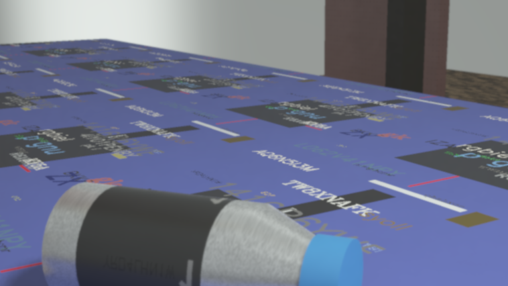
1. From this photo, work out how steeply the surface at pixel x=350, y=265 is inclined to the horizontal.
90°
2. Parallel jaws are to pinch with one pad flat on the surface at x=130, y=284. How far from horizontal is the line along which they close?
7°
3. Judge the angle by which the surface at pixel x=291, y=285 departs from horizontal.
83°
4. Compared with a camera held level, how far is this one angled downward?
12°
